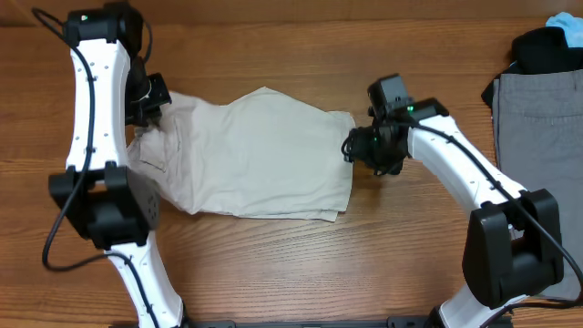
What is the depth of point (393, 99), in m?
0.683
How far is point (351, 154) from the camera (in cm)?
80.3
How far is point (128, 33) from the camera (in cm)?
57.2
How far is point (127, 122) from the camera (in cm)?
70.8
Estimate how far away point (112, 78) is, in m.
0.530
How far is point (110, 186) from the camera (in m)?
0.480
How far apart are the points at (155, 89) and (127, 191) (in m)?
0.289
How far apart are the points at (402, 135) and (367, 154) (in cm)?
16.3
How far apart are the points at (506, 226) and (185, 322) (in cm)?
52.0
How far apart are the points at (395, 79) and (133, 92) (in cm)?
42.7
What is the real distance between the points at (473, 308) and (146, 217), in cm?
45.5
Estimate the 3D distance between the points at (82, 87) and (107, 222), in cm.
17.4
